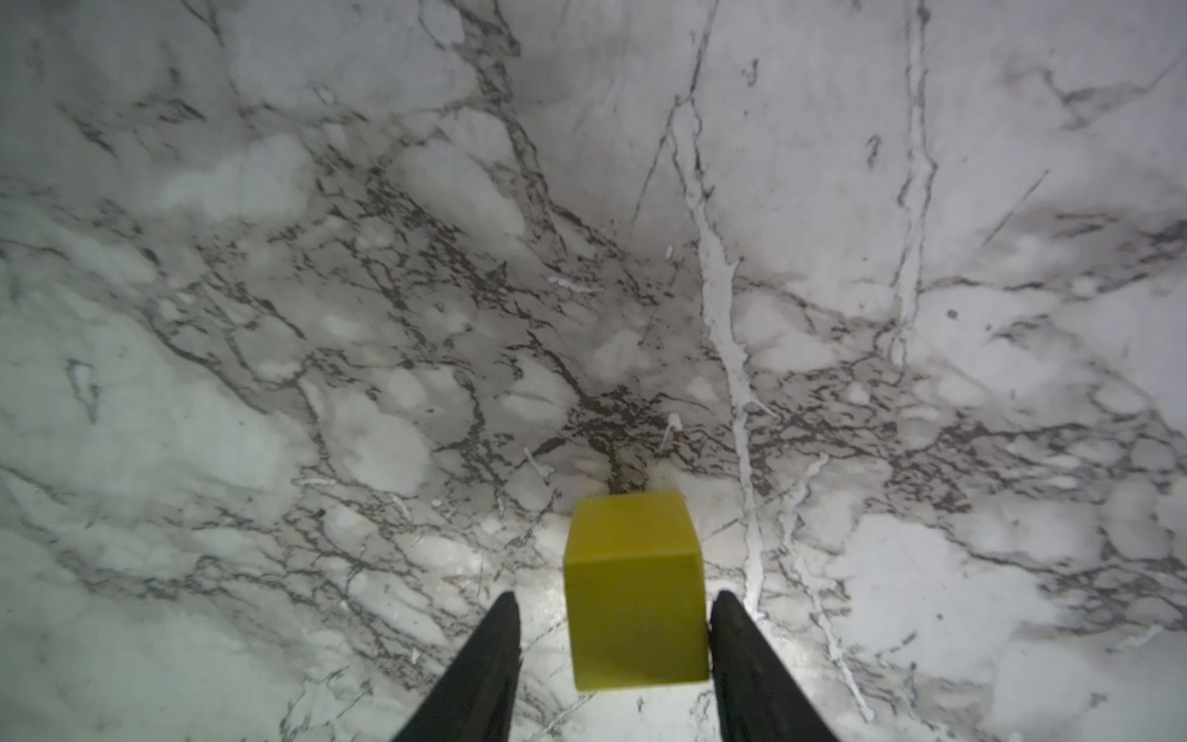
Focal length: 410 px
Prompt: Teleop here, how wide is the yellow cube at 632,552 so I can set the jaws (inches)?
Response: 1.1 in.

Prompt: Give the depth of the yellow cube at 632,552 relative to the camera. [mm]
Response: 87 mm.

